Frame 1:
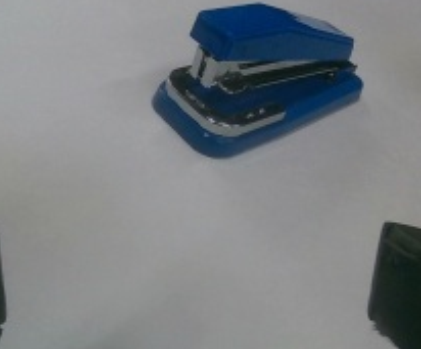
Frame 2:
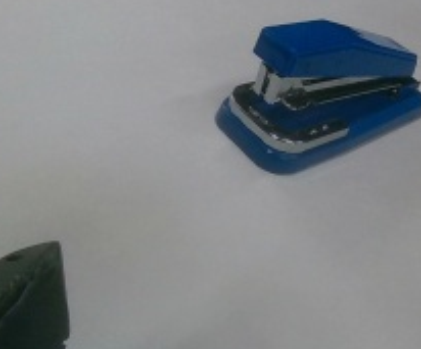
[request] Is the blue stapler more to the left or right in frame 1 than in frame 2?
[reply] left
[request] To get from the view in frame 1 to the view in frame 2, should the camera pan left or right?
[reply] left
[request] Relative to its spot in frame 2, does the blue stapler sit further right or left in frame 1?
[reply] left
